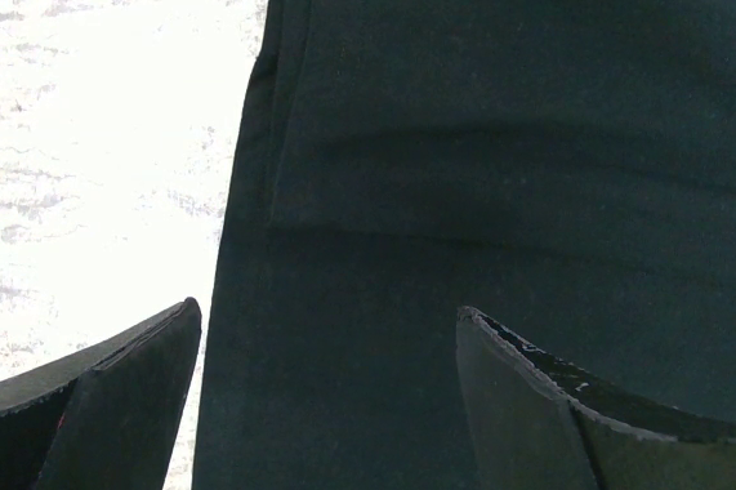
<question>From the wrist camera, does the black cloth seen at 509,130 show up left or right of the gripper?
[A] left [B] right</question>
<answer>B</answer>
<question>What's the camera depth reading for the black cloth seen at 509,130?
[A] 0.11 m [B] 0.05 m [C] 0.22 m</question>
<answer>C</answer>
